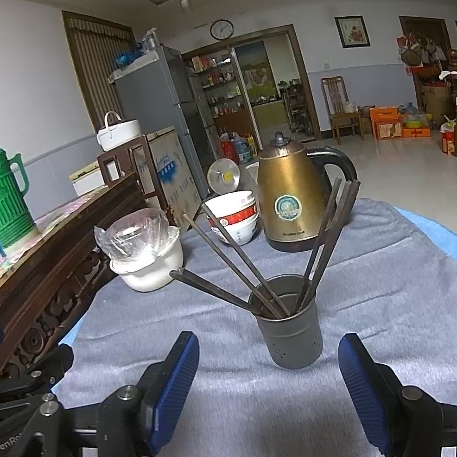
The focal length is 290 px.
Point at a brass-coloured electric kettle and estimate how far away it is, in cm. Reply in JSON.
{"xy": [295, 186], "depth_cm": 53.0}
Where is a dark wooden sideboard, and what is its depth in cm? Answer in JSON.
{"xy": [50, 287], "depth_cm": 53.5}
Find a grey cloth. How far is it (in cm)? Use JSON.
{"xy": [269, 452], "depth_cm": 26.8}
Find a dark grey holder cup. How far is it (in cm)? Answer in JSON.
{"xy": [292, 339], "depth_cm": 32.5}
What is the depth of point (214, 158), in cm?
350.5
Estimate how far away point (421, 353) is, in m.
0.316
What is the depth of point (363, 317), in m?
0.400
